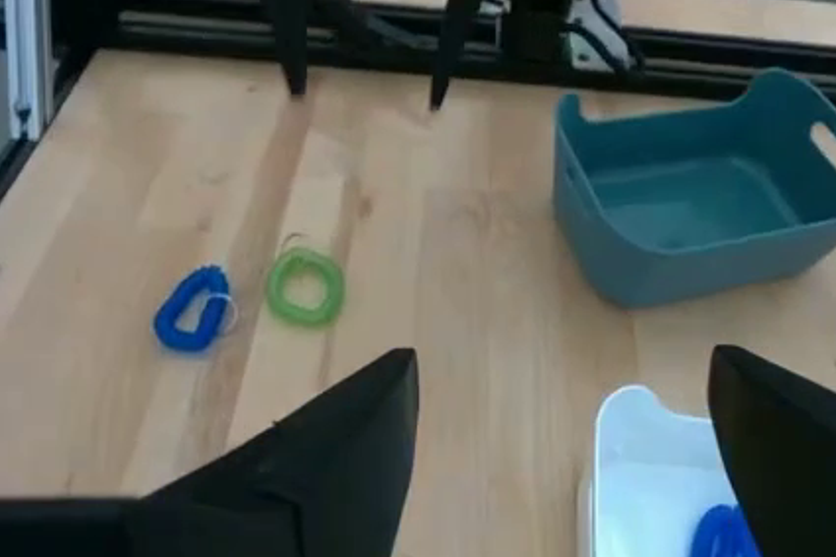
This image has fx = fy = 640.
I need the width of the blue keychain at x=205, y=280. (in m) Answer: 0.051 m
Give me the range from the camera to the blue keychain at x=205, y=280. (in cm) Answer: 38.9 cm
